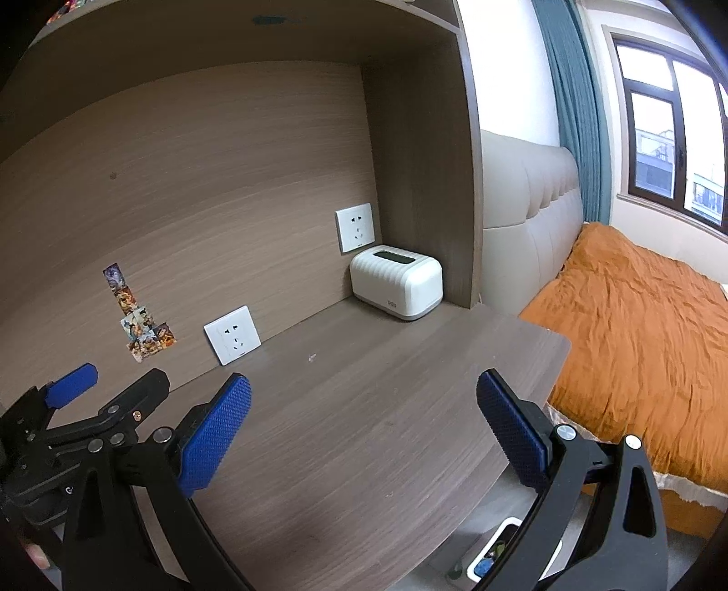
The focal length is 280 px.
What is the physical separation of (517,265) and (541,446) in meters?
0.75

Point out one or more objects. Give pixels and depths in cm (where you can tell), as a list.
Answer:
- scrap [313, 355]: 45.3 cm
- window [673, 136]
- orange bedspread [637, 341]

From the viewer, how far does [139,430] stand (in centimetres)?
31.5

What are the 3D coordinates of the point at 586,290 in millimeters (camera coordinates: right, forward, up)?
(963, 918, 34)

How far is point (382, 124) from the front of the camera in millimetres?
470

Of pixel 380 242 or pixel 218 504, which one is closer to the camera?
pixel 218 504

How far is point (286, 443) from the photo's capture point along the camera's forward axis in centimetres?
30.7

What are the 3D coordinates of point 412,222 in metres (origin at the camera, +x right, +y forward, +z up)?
(0.097, 0.528, 0.149)

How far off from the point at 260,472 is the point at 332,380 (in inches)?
6.82

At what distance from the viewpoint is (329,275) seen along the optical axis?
1.824 ft

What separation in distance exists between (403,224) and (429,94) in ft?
0.87

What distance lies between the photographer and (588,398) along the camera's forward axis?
53.6cm

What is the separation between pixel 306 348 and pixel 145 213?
1.137 feet

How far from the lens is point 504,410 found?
0.277 feet

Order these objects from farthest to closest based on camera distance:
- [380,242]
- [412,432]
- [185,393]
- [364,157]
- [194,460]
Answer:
[380,242] → [364,157] → [185,393] → [412,432] → [194,460]

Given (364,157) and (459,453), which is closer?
(459,453)

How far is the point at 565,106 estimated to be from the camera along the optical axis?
1.31 meters

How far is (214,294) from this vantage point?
0.41m
